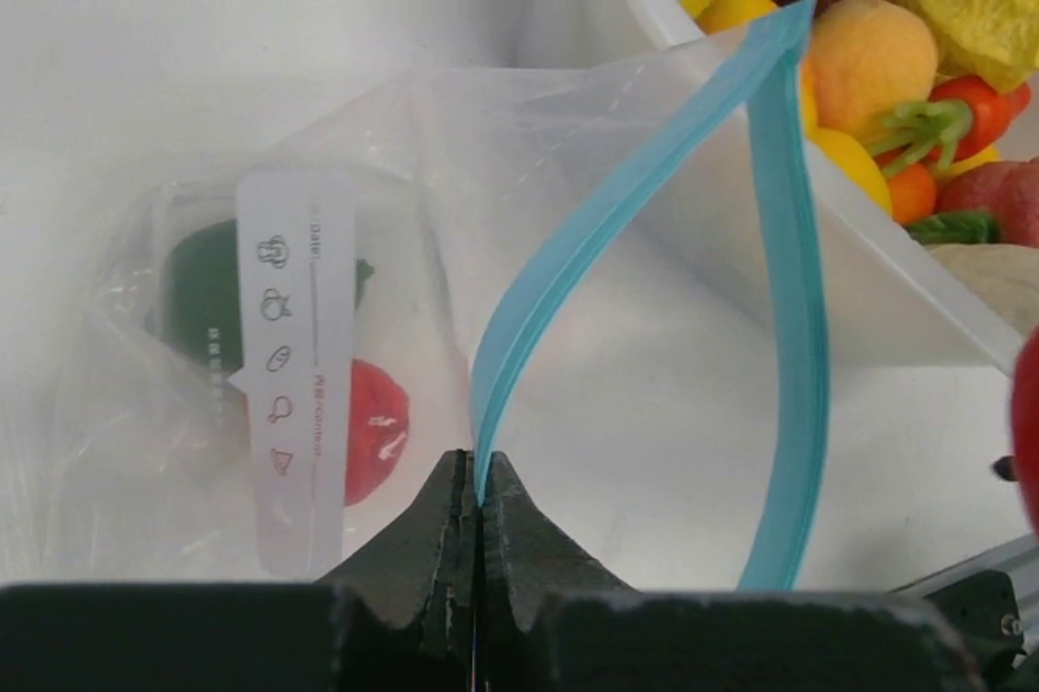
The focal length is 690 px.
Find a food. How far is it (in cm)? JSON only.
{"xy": [873, 46], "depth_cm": 31.6}
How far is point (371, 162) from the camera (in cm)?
34.4
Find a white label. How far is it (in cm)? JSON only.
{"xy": [295, 204], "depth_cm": 25.7}
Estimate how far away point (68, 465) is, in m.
0.295
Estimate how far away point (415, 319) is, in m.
0.343
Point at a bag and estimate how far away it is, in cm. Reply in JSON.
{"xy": [338, 286], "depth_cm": 25.5}
